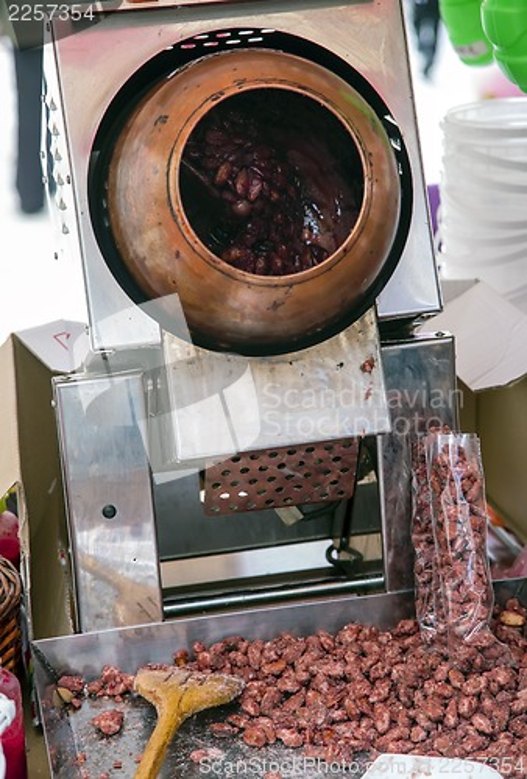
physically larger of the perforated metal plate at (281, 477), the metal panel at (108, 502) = metal panel
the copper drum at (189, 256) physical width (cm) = 32
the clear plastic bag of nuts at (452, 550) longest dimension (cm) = 26
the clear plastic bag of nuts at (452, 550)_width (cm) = 8
